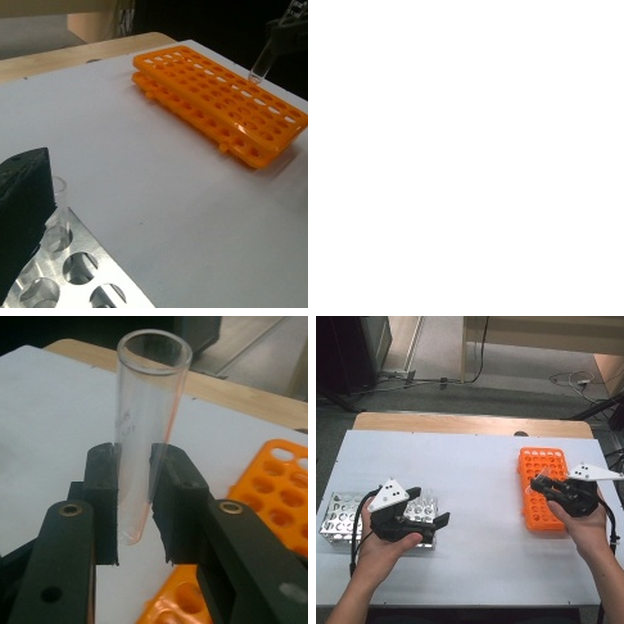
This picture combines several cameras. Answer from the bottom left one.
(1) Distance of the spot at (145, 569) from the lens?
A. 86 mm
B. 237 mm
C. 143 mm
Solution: B
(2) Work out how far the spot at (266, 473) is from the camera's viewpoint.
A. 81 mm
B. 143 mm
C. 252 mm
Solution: C
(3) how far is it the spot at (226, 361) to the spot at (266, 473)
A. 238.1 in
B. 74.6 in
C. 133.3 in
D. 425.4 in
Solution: B
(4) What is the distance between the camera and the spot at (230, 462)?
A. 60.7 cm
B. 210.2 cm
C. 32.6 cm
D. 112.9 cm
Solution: C
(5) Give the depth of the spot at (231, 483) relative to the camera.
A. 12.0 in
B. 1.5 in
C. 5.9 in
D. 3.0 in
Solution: A
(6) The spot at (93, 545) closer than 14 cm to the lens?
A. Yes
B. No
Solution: A
